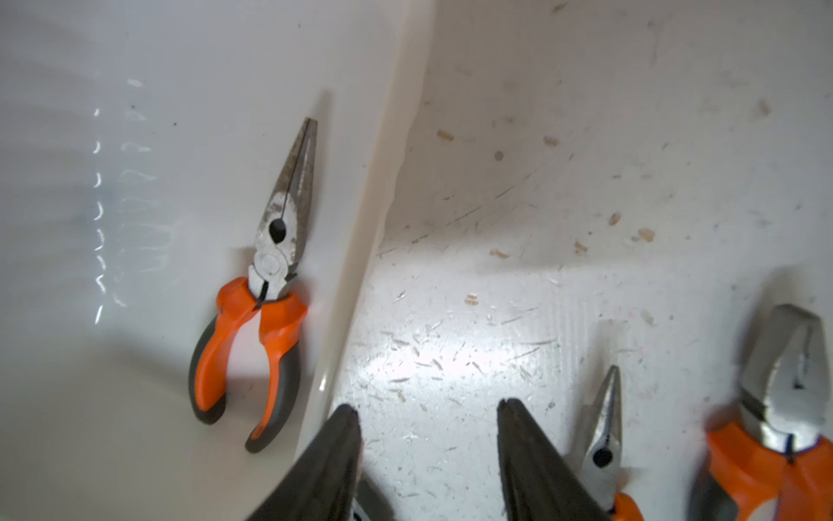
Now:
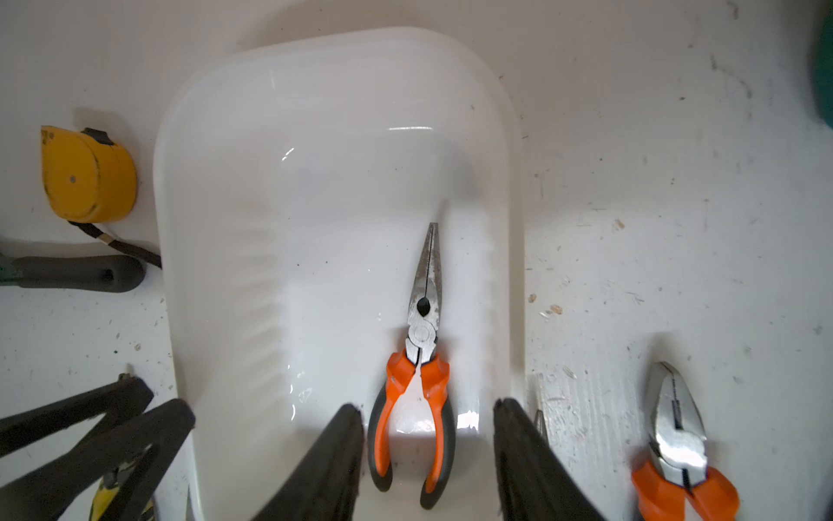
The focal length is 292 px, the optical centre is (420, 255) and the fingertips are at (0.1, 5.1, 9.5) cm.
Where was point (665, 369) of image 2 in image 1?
[796, 314]
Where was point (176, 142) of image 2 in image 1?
out of view
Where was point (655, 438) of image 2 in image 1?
[761, 398]
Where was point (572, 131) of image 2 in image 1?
out of view
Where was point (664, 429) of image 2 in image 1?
[779, 388]
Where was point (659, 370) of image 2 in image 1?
[784, 316]
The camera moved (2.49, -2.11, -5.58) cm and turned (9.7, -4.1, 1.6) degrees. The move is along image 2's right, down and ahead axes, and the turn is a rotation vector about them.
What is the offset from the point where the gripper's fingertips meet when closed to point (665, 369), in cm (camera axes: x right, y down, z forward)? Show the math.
In image 1: (796, 314)
Lens distortion: small
Corrected for the turn = (796, 314) rotated by (-9.7, 4.1, -1.6) degrees = (882, 365)
Parallax in x = 882 - 665 = 217 px
Pixels from centre = 882 - 420 = 462 px
Depth = (focal length · move right - pixels from centre · move ahead) / parallax = (292 · 2.49 - 462 · (-5.58)) / 217 = (727.08 - (-2577.96)) / 217 = 3305.04 / 217 = 15.2 cm
Right of the camera ≈ 12.7 cm
Down from the camera ≈ 5.6 cm
From the fingertips = (right, down, depth) - fingertips = (12.7, 5.6, 15.2) - (0.1, 5.1, 9.5) = (12.6, 0.5, 5.7) cm
Between the fingers? no
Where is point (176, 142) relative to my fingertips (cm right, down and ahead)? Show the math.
In image 1: out of view, so can't triangulate
Depth by eye ≈ 14.8 cm
Right of the camera ≈ -12.4 cm
Down from the camera ≈ -5.4 cm
From the fingertips = (right, down, depth) - fingertips = (-12.4, -5.4, 14.8) - (0.1, 5.1, 9.5) = (-12.5, -10.5, 5.3) cm
Between the fingers? no
